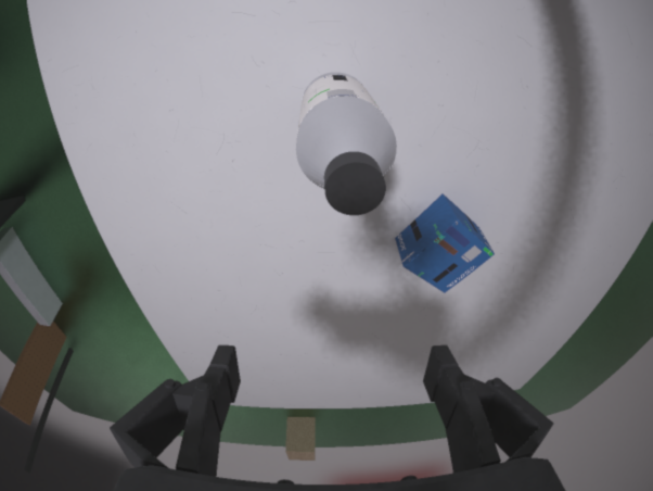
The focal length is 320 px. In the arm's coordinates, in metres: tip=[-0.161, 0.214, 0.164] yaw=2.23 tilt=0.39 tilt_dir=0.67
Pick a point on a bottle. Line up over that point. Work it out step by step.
Bottle: pixel (347, 138)
Spot straight below the gripper: (324, 164)
Offset right in the picture ~ 0.008 m
Offset up in the picture ~ 0.080 m
Picture right, in the arm's axes = (cos(yaw), sin(yaw)) = (cos(2.23), sin(2.23)) = (-0.612, 0.790)
Picture up, in the arm's axes = (-sin(yaw), cos(yaw)) = (-0.790, -0.612)
Move = offset right * picture right + offset up * picture up = 0.008 * (-0.612, 0.790) + 0.080 * (-0.790, -0.612) = (-0.068, -0.043) m
New position = tip + move = (-0.161, 0.214) + (-0.068, -0.043) = (-0.229, 0.171) m
Distance to move = sqrt((-0.068)**2 + (-0.043)**2) = 0.080 m
Already lined up (within 0.02 m)? 0.080 >= 0.02, so no
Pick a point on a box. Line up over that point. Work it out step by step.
Box: pixel (443, 244)
Spot straight below the gripper: (324, 164)
Offset right in the picture ~ 0.125 m
Offset up in the picture ~ -0.061 m
Picture right, in the arm's axes = (cos(yaw), sin(yaw)) = (cos(2.23), sin(2.23)) = (-0.612, 0.790)
Picture up, in the arm's axes = (-sin(yaw), cos(yaw)) = (-0.790, -0.612)
Move = offset right * picture right + offset up * picture up = 0.125 * (-0.612, 0.790) + (-0.061) * (-0.790, -0.612) = (-0.028, 0.136) m
New position = tip + move = (-0.161, 0.214) + (-0.028, 0.136) = (-0.189, 0.350) m
Distance to move = sqrt((-0.028)**2 + 0.136**2) = 0.139 m
Already lined up (within 0.02 m)? 0.139 >= 0.02, so no
